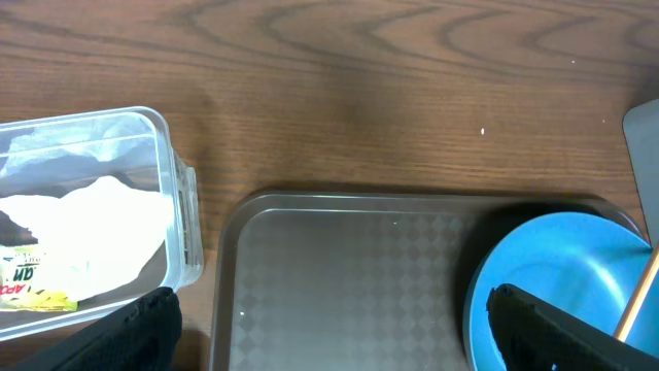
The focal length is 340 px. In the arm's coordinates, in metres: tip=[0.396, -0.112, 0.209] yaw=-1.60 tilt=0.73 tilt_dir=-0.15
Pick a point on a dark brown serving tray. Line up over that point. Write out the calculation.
Dark brown serving tray: at (346, 267)
Where the gripper would land: (303, 286)
Gap right in the image ≈ 0.040 m
Gap up in the image ≈ 0.017 m
Image right, in the arm's axes = (cos(yaw), sin(yaw)) = (cos(-1.60), sin(-1.60)) = (-0.029, -1.000)
Image up, in the arm's axes = (-sin(yaw), cos(yaw)) = (1.000, -0.029)
Move = gap right · image right + gap up · image up = 0.040 · (-0.029, -1.000) + 0.017 · (1.000, -0.029) = (0.016, -0.040) m
New position = tip + move = (0.396, -0.112) + (0.016, -0.040) = (0.412, -0.152) m
Distance to move = √(0.016² + (-0.040)²) = 0.043 m
Lined up before moving (within 0.02 m)? 0.043 ≥ 0.02, so no
